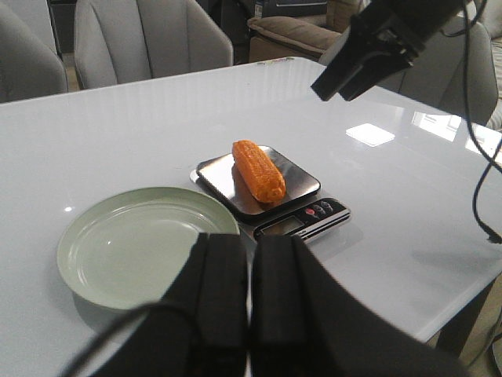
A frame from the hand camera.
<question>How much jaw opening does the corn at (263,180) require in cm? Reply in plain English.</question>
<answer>4.3cm</answer>
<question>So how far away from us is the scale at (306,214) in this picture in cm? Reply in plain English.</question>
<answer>About 50.0cm from the camera.</answer>
